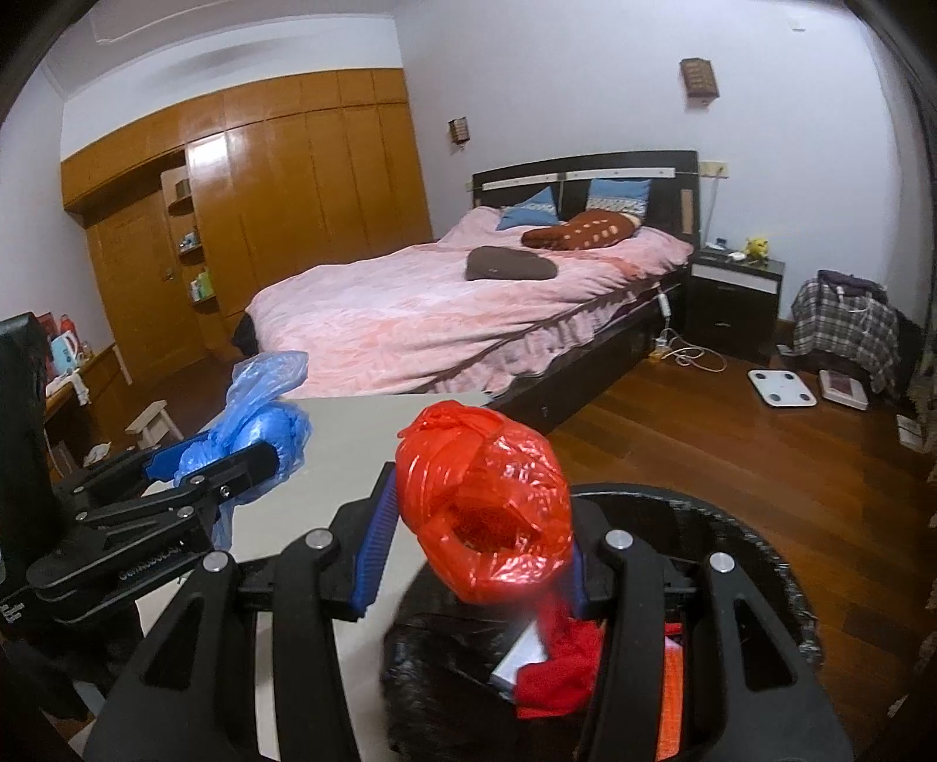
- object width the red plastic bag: 4.7 cm
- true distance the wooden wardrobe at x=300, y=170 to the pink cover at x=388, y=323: 277.5 cm
